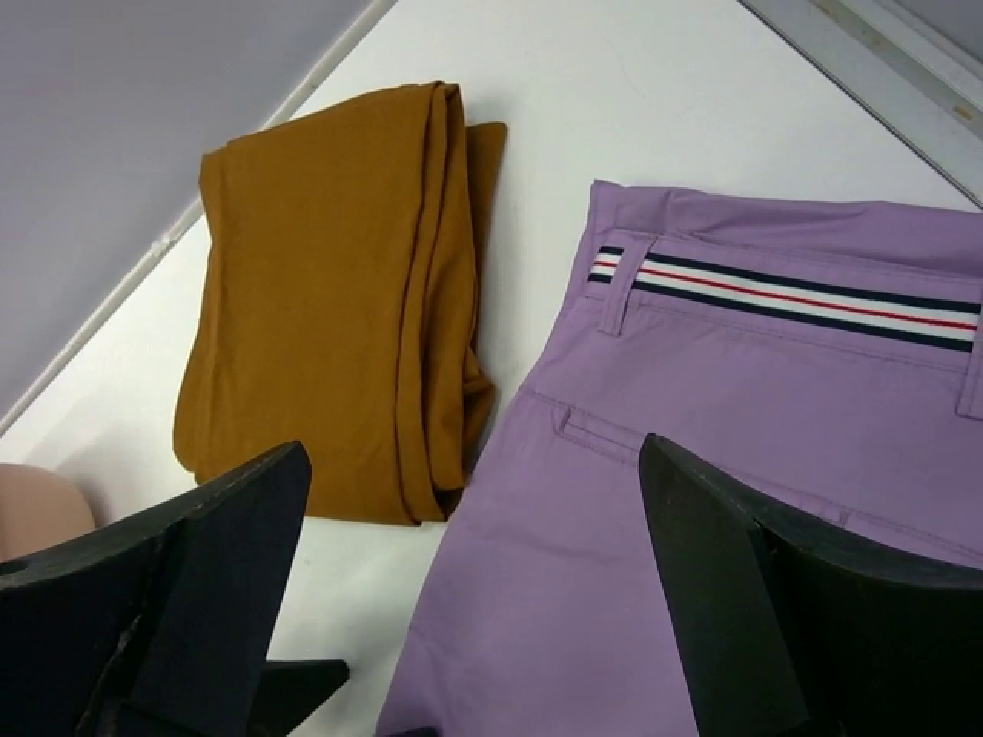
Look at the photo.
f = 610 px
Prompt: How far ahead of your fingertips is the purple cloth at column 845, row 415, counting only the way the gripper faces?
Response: Around 0.068 m.

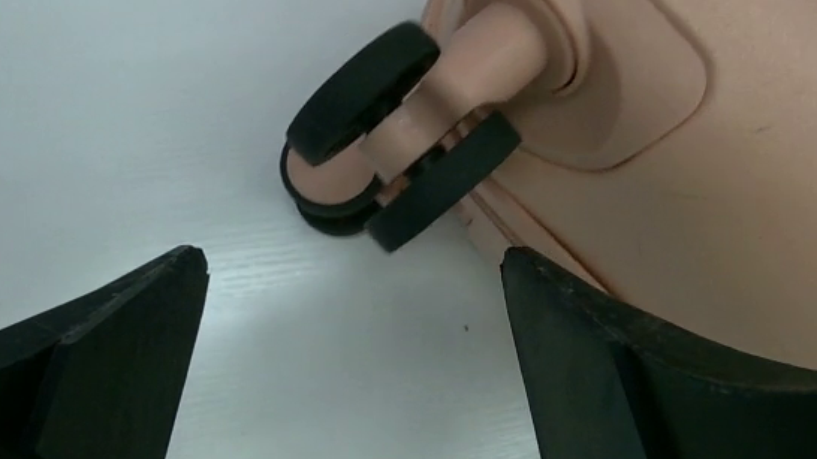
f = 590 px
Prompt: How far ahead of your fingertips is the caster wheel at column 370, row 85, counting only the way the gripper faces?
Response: Around 0.043 m.

